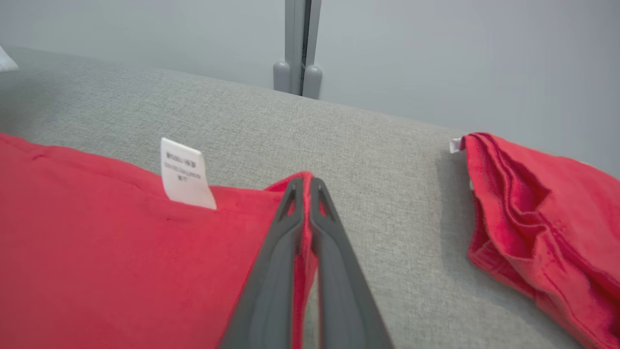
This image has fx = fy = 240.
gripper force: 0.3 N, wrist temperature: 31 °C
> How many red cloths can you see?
Two red cloths.
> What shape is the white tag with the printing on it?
The tag is roughly rectangular.
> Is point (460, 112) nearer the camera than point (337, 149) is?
No
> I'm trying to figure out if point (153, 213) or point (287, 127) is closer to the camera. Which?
Point (153, 213) is closer.
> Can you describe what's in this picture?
A gripper is holding the edge of a red cloth with a white tag on a grey textured surface, with another red cloth bunched up to the right.
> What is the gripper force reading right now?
The gripper force reads 0.3 N.
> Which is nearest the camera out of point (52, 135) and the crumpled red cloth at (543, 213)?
Should be the crumpled red cloth at (543, 213).
